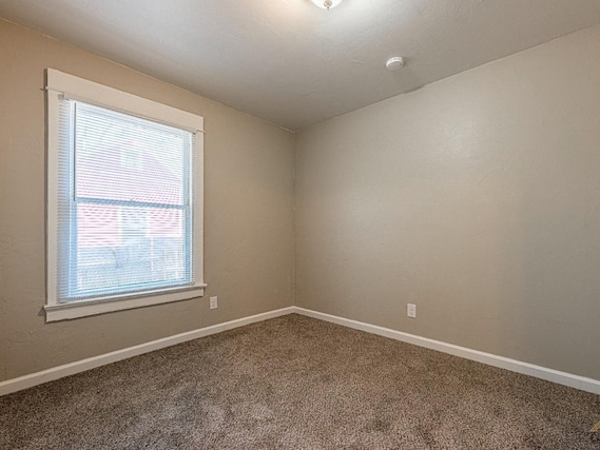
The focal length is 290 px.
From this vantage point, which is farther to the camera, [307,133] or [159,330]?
[307,133]

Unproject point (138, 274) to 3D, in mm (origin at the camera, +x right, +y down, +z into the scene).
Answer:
(-1344, 414, 2420)

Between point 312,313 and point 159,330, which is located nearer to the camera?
point 159,330

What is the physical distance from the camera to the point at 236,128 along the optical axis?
3.14 m

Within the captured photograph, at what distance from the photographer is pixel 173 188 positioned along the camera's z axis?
2.65 m

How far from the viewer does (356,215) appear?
3094 millimetres

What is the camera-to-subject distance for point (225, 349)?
98.6 inches

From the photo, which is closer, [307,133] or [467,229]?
[467,229]

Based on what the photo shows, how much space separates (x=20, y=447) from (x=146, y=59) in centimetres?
248

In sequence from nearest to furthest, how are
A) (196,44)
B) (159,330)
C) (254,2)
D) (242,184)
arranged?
(254,2), (196,44), (159,330), (242,184)

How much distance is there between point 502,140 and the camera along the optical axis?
2.17 m

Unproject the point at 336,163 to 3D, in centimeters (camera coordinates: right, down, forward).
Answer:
(42, -69, 328)

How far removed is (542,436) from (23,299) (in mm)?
3080

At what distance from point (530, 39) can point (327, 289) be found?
2.74m

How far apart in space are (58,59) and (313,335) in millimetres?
3007

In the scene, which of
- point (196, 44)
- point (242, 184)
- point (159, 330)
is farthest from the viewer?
point (242, 184)

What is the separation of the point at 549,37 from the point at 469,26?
604mm

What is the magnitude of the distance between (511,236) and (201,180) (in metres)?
2.65

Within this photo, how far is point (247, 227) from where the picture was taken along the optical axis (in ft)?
10.6

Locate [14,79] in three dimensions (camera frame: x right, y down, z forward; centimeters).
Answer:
(-184, -93, 187)

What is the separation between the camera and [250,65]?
7.56 feet

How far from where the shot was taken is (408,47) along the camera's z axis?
2.08 meters

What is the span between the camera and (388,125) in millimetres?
2841
